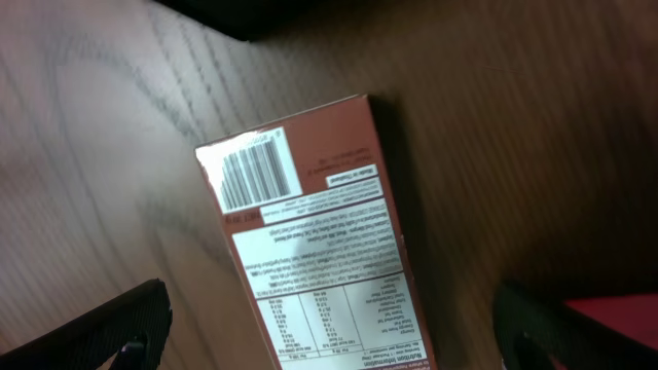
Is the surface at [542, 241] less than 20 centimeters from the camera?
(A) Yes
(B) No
A
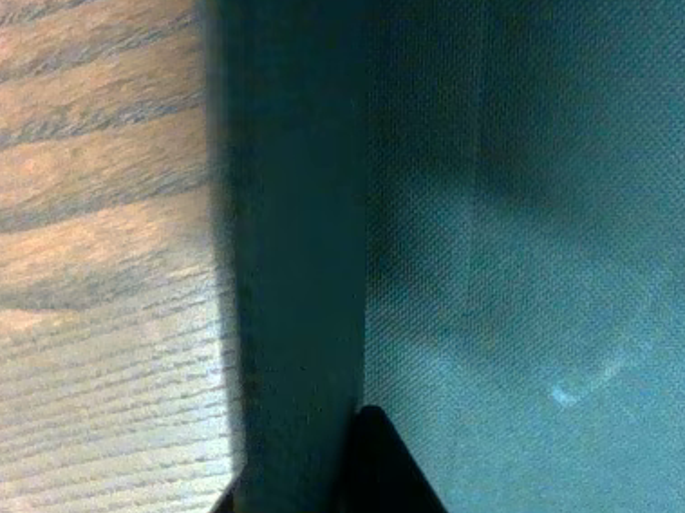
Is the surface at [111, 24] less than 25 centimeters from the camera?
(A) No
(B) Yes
B
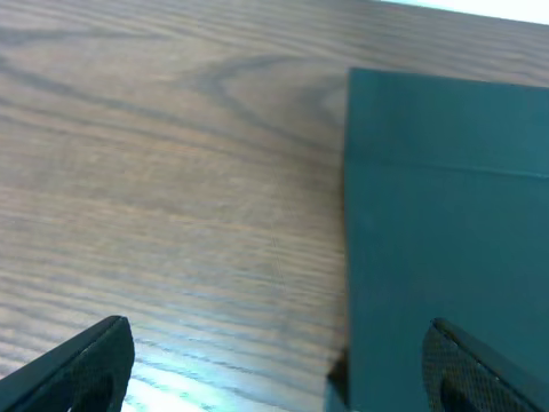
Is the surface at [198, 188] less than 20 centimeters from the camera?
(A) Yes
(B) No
B
